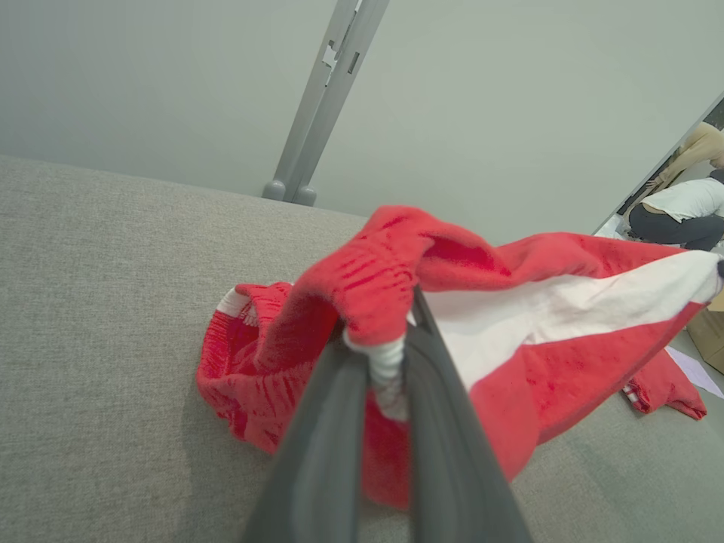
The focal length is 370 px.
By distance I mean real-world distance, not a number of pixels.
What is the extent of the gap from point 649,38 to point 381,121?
24.74 inches

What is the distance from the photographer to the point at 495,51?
658 millimetres

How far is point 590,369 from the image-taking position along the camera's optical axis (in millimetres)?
175

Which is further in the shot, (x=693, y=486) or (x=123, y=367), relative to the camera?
(x=693, y=486)

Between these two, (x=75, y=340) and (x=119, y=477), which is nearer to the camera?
(x=119, y=477)

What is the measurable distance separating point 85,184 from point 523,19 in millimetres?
731

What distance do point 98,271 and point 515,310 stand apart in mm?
247

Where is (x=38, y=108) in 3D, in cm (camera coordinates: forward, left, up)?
(47.6, 44.0, 22.2)

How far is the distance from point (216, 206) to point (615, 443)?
442 mm

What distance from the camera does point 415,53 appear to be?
0.61 meters

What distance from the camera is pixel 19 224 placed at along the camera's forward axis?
9.19 inches

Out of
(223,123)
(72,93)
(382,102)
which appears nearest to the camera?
(72,93)

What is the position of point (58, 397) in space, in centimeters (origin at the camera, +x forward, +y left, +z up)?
(17.2, 14.4, -6.0)

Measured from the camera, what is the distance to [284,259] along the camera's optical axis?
1.054 ft

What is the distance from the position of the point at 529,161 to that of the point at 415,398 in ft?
3.10

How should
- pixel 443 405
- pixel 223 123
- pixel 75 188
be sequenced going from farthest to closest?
pixel 223 123 → pixel 75 188 → pixel 443 405

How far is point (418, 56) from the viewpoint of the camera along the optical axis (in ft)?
2.03

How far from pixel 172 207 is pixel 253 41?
1.115 feet

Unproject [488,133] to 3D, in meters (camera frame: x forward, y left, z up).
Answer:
(0.778, -0.277, 0.301)

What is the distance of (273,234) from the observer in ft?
1.14

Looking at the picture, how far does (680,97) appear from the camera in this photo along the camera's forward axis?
879 mm

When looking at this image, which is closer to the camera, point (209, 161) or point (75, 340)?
point (75, 340)

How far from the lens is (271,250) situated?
32.5cm
